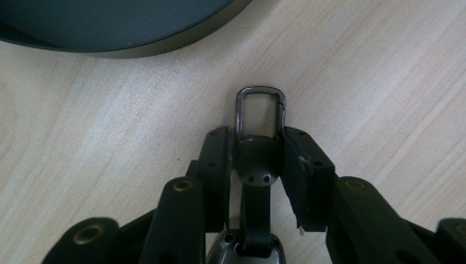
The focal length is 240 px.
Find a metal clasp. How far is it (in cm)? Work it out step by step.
Pixel: (261, 110)
Edges: (258, 185), (261, 86)
Apparent size = sqrt((261 - 258)^2 + (185 - 86)^2) = 99 px
Physical size ≈ 4.2 cm
Distance from the camera = focal length * physical size / apparent size = 240 * 4.2 / 99 = 10.2 cm
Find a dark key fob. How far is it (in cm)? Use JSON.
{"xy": [254, 165], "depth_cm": 8.9}
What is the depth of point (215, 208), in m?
0.07
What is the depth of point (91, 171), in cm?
10.7
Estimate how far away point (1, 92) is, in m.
0.10
